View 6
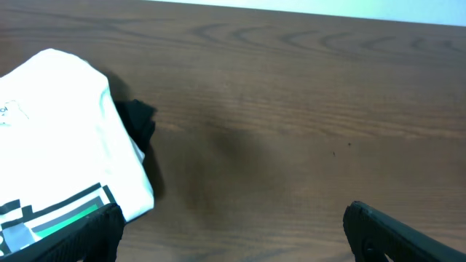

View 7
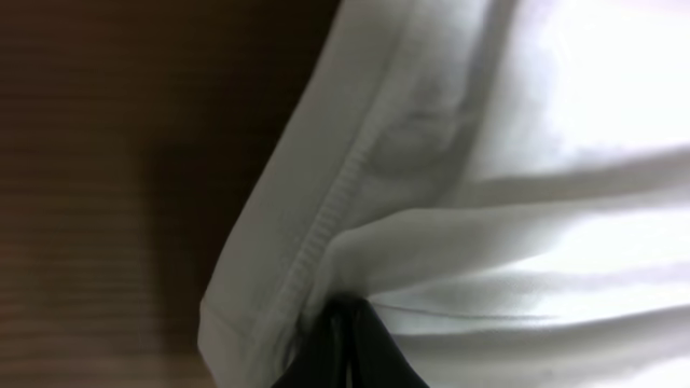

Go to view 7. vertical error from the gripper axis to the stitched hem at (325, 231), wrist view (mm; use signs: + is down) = -23
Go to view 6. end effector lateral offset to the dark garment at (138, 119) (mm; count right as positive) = -153
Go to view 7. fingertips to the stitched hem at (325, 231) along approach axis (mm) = 8
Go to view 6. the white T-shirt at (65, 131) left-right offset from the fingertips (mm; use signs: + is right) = -201
